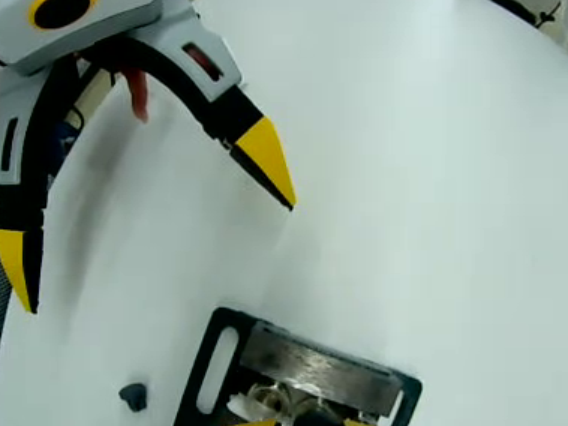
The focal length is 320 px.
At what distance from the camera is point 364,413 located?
0.123m

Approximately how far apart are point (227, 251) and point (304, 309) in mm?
60

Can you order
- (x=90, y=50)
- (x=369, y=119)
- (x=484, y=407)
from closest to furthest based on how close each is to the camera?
(x=90, y=50), (x=484, y=407), (x=369, y=119)

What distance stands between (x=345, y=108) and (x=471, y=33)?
21.8cm

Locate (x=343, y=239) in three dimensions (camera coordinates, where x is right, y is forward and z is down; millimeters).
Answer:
(38, 197, 16)

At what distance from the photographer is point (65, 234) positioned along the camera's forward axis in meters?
0.204

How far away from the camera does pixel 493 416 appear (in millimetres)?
153

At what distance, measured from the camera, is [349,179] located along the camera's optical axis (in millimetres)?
211

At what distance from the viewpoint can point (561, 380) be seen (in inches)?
6.15

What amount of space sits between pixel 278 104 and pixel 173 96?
88 mm

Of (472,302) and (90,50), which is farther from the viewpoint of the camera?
(472,302)

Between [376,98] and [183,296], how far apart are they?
0.669 ft

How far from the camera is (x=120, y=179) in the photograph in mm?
216

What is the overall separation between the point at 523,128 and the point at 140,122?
13.35 inches

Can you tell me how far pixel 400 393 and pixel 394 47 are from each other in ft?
0.949

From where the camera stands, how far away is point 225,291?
0.614 feet

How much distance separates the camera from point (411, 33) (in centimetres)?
27.1

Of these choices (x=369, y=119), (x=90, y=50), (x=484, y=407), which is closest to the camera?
(x=90, y=50)

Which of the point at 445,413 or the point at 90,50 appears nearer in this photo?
the point at 90,50

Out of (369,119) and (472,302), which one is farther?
(369,119)

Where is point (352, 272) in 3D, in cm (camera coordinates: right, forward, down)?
(4.3, 19.0, 3.6)

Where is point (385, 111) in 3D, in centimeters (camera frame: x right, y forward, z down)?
(7.7, 23.2, -8.2)

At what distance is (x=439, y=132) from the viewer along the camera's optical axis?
226 millimetres
